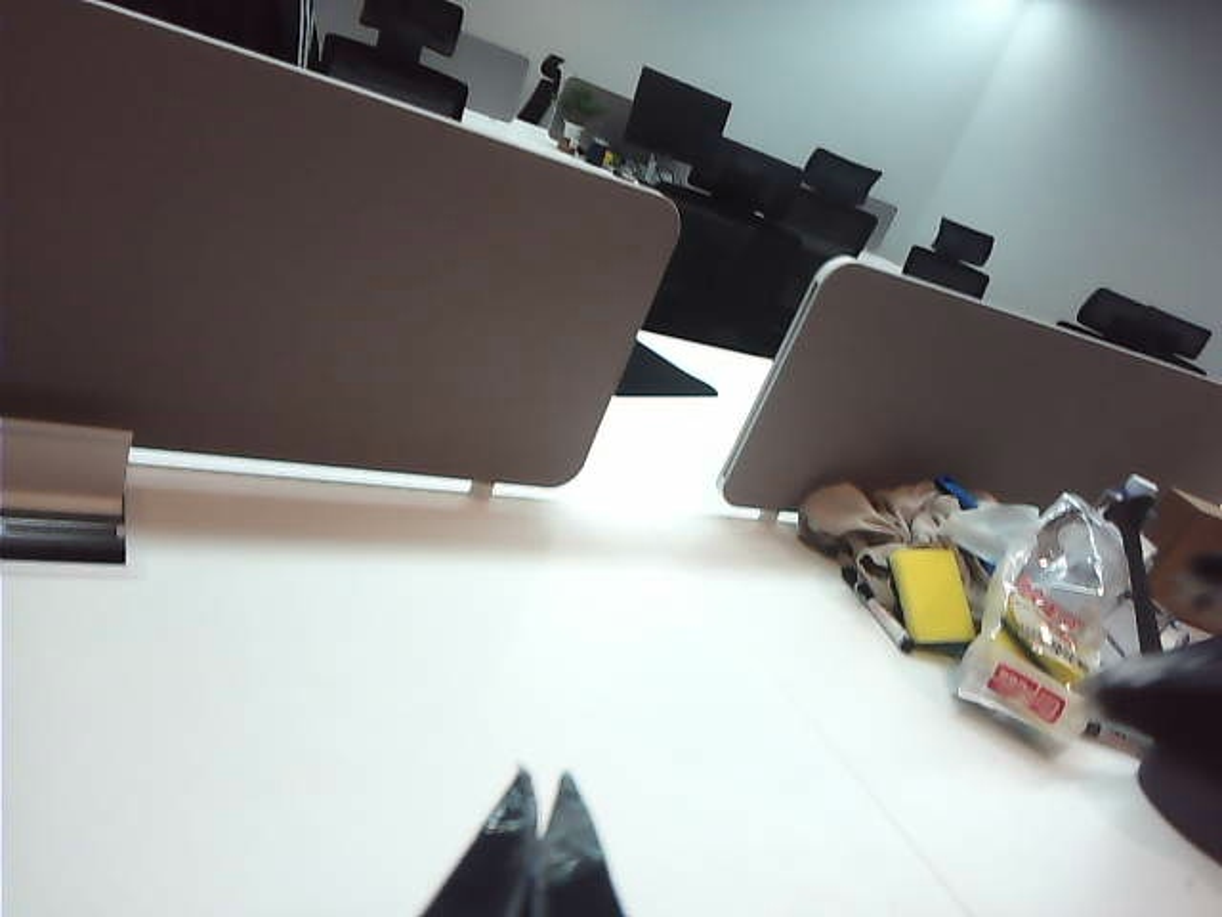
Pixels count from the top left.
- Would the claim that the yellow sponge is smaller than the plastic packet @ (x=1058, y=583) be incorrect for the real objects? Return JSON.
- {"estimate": "no"}
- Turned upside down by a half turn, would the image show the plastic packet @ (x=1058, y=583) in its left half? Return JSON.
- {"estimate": "yes"}
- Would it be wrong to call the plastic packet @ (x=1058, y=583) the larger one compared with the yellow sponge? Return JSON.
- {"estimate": "no"}
